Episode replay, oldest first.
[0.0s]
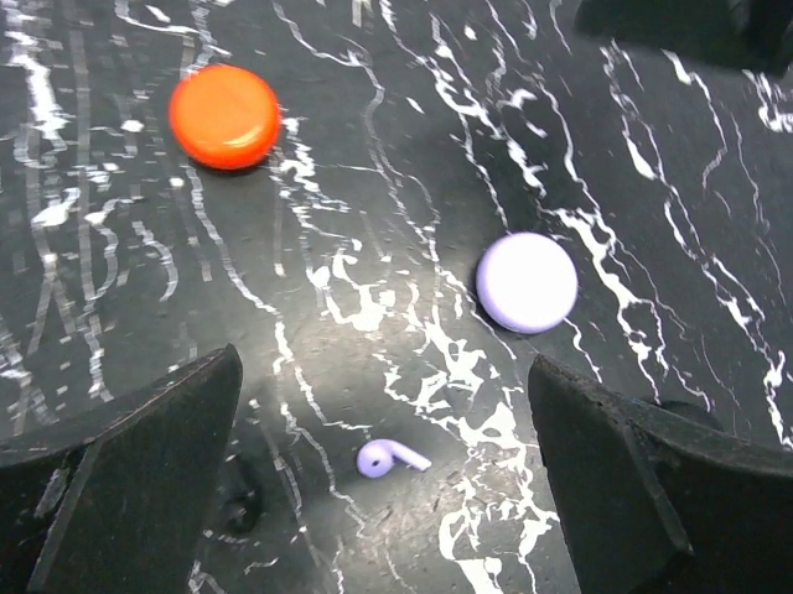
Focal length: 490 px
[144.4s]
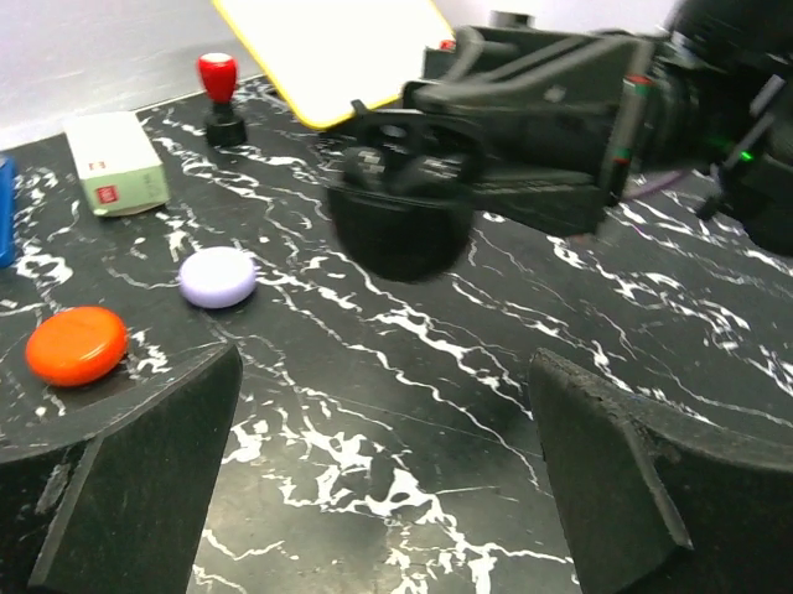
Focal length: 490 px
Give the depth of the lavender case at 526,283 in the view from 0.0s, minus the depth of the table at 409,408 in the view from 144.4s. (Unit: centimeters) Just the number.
-4.7
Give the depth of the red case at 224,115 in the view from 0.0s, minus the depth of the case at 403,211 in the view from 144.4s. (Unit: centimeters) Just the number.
8.6
